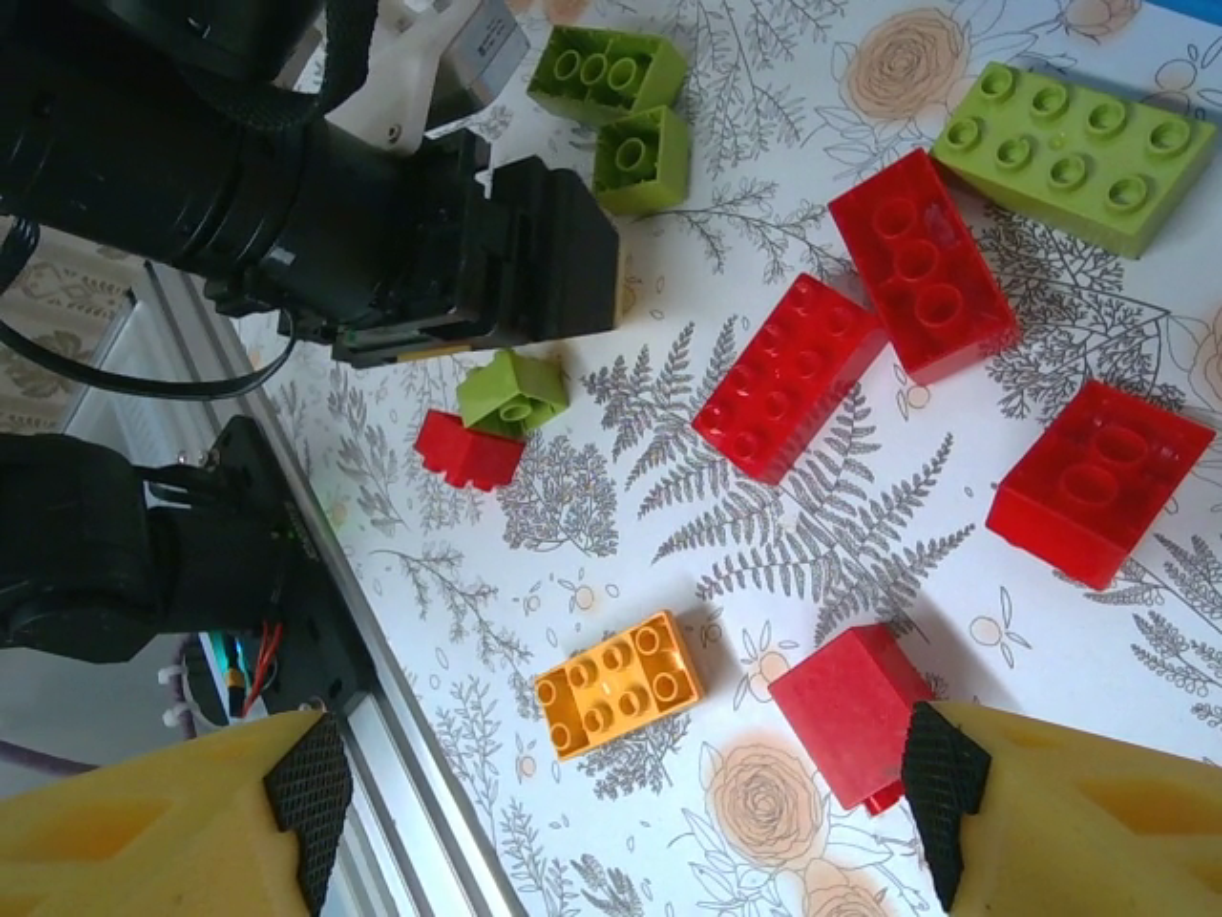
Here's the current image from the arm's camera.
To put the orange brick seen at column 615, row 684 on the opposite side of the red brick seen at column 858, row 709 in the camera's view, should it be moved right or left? Right.
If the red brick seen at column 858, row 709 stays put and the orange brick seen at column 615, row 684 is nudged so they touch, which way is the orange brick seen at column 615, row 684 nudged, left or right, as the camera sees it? Right.
